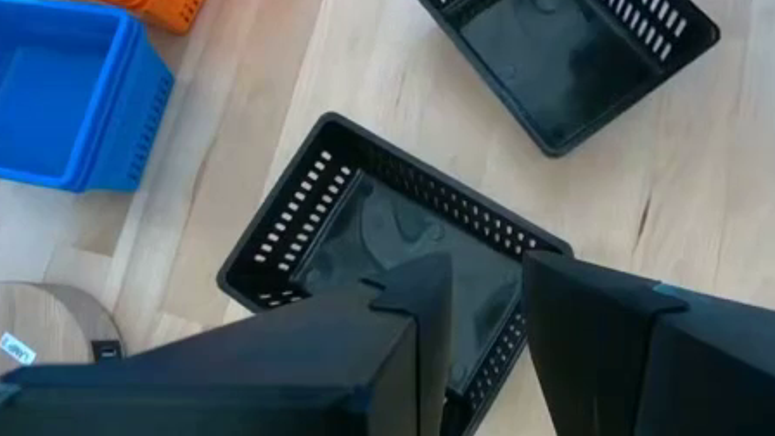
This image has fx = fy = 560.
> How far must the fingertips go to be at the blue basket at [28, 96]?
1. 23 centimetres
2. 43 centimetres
2
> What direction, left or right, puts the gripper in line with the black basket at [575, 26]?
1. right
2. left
1
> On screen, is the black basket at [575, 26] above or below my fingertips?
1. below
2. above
2
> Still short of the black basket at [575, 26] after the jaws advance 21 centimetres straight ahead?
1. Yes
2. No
1
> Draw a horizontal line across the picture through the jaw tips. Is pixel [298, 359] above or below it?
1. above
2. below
2
